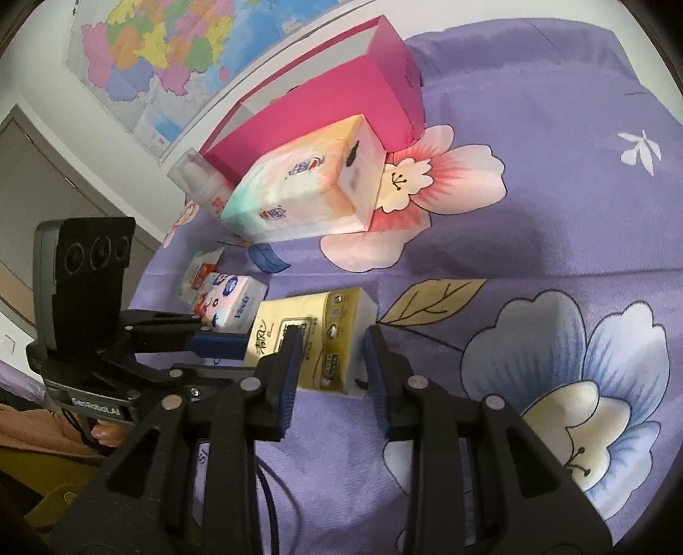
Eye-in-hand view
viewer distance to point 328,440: 4.5 inches
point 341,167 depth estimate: 6.1 inches
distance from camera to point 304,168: 6.6 inches
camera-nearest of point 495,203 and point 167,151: point 495,203
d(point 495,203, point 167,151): 34.8 inches
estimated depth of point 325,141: 6.8 inches
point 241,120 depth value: 14.7 inches
